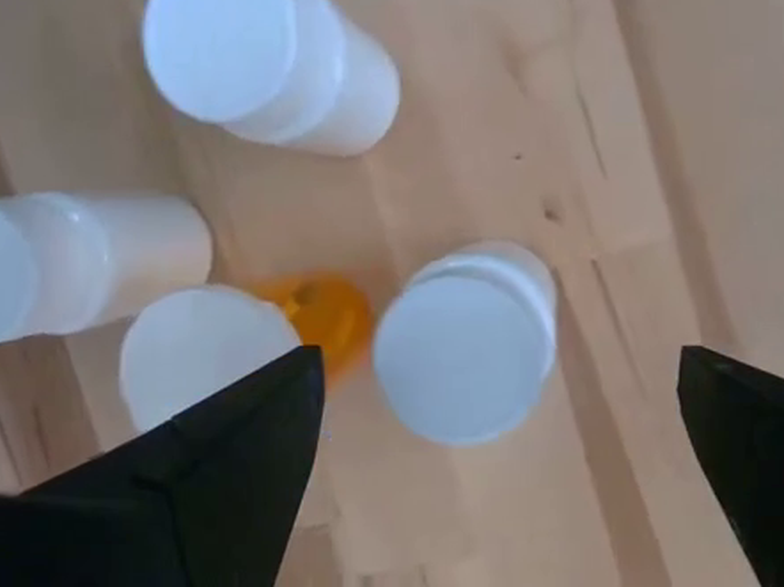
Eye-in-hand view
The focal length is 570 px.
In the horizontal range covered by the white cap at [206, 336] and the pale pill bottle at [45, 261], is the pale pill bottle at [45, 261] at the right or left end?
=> Left
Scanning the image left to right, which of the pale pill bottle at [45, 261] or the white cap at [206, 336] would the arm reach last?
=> The white cap
